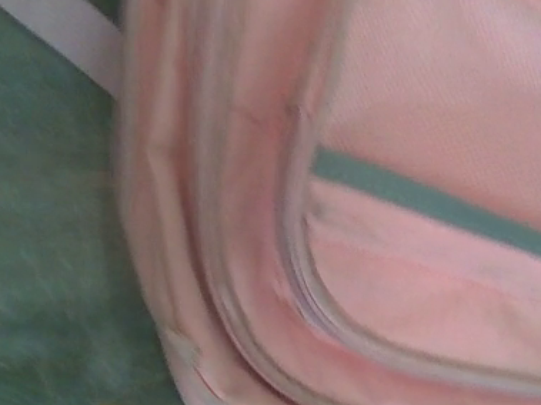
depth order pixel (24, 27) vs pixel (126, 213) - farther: pixel (24, 27)
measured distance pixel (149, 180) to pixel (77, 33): 4.4 inches
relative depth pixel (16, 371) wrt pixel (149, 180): 1.6 inches
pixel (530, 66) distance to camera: 8.4 inches
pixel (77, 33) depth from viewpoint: 10.7 inches
